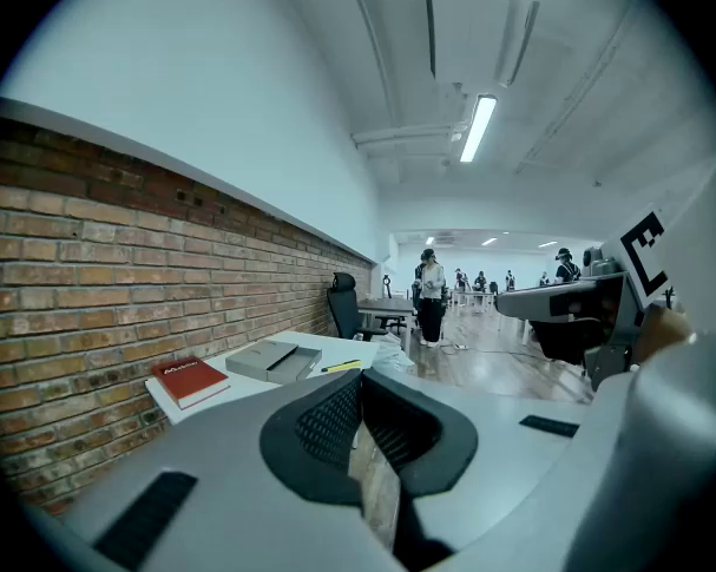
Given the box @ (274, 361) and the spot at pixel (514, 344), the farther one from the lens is the spot at pixel (514, 344).
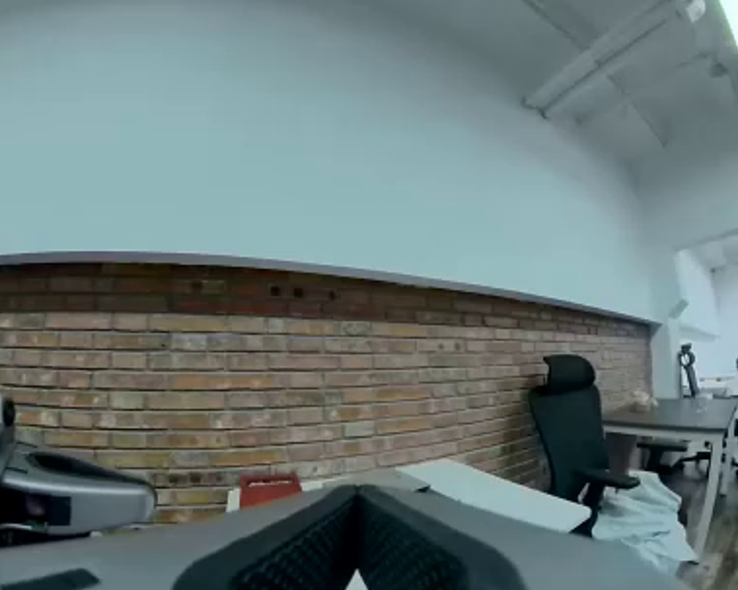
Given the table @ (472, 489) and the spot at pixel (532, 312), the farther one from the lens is the spot at pixel (532, 312).
